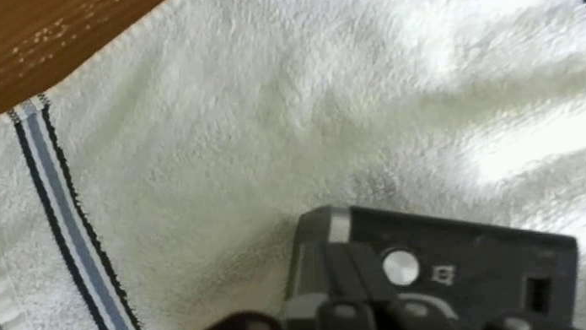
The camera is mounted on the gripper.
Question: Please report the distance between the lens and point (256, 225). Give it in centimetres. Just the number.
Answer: 25

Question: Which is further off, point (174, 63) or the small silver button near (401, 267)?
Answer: point (174, 63)

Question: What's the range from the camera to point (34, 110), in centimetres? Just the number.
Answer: 27

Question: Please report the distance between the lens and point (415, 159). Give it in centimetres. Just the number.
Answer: 25

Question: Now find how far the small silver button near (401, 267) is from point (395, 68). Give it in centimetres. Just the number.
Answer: 10

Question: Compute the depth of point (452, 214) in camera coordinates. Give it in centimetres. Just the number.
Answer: 24

